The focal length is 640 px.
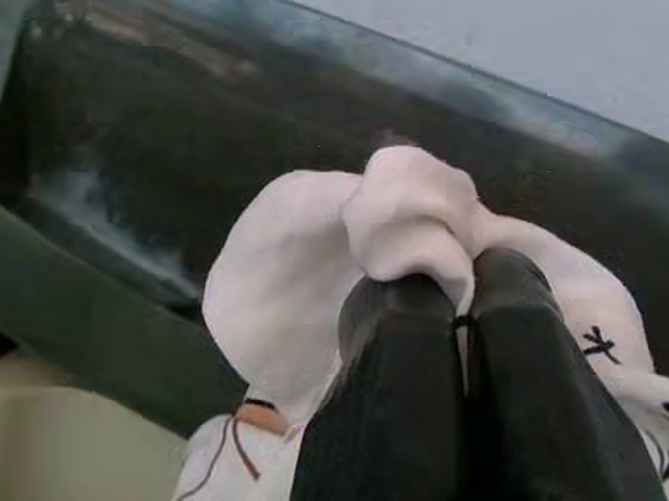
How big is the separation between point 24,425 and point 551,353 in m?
0.236

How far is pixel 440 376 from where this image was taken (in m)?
0.062

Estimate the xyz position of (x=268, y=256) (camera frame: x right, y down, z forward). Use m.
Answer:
(-0.011, 0.001, 0.104)

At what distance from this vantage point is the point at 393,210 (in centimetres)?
8.5

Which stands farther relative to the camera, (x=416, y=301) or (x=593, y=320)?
(x=593, y=320)

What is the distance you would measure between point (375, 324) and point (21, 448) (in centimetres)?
23.0

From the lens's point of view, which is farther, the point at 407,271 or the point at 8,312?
the point at 8,312

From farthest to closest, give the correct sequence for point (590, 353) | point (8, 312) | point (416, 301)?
point (8, 312)
point (590, 353)
point (416, 301)

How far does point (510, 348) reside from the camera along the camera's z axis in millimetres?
65

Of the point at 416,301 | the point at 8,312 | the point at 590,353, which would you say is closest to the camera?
the point at 416,301

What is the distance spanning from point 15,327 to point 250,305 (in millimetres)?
168

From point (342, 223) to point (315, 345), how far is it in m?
0.022

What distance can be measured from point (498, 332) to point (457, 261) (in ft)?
0.045

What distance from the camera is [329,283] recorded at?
0.101m

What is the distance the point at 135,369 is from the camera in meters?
0.232

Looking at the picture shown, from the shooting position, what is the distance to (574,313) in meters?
0.099

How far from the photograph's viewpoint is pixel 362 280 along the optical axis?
0.085m

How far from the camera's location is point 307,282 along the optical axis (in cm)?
10.3

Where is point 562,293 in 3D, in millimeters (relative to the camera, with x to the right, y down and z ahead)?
(37, 7, 100)

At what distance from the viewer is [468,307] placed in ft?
0.246

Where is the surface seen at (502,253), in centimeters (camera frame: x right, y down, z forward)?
(2.3, 0.0, 8.8)
